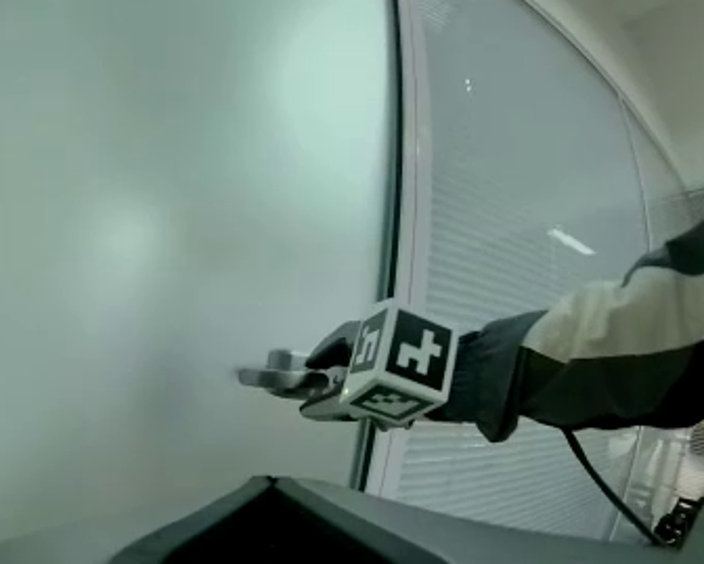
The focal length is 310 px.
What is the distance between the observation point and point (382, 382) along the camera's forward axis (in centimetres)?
23.1

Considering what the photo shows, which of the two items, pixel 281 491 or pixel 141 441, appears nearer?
pixel 281 491

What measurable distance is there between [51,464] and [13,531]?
0.15 m

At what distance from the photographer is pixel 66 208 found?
31.7 cm

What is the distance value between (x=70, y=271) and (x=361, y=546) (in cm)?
45.6

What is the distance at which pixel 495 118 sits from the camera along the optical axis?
70.2cm

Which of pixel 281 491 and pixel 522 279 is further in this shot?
pixel 522 279

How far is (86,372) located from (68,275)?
135 millimetres

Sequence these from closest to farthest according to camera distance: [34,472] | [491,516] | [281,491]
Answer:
[281,491]
[34,472]
[491,516]

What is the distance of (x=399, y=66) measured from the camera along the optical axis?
0.59m

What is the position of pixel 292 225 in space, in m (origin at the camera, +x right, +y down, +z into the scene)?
(-0.085, -0.084, 0.460)

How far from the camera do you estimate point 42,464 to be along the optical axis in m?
0.25

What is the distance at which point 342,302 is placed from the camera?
47.9cm

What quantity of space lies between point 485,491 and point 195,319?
642mm

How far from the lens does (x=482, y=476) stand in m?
0.56

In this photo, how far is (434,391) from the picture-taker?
241 mm

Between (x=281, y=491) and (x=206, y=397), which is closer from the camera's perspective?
(x=281, y=491)

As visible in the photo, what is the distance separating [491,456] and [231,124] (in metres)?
0.75

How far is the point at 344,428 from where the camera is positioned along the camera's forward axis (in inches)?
17.99

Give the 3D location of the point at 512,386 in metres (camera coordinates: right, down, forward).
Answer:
(0.136, 0.081, 0.251)

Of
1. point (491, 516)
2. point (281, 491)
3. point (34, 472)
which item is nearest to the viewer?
point (281, 491)

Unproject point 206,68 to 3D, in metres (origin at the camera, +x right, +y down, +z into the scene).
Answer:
(-0.208, -0.351, 0.431)

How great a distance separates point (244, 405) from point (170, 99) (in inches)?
18.57
